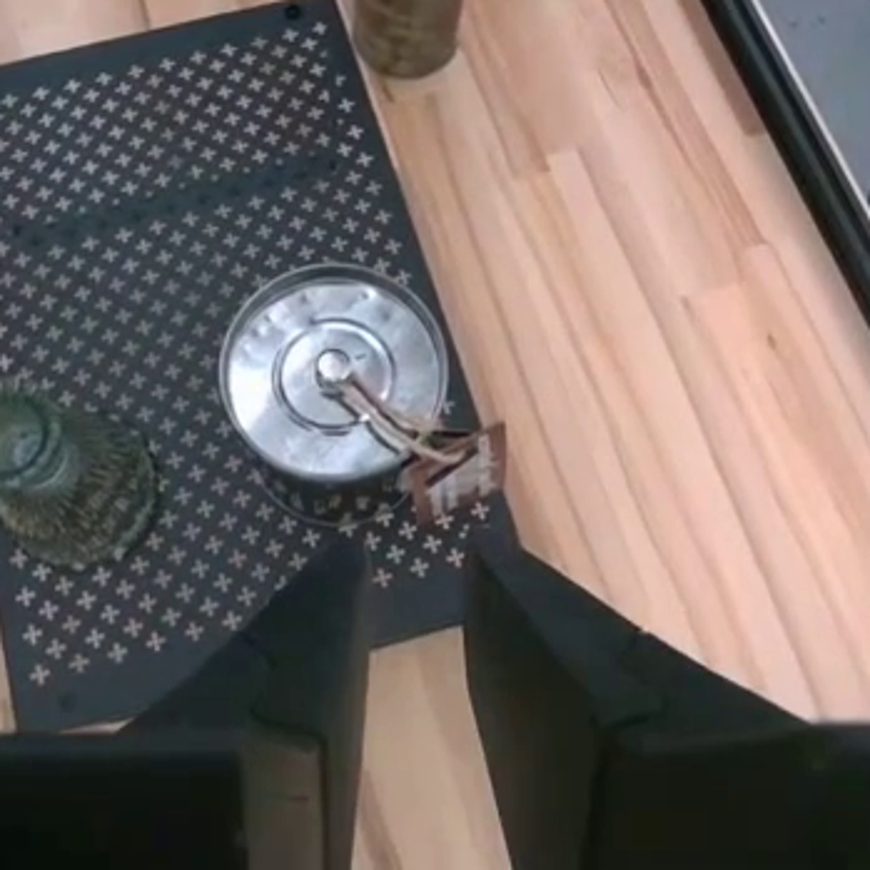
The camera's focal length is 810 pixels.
Operator: do the fingertips undershoot the paper tag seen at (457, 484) when the gripper goes 8 centimeters forward? Return JSON.
Robot: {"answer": true}
Operator: Gripper to the right of the paper tag? Return JSON.
Robot: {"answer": false}
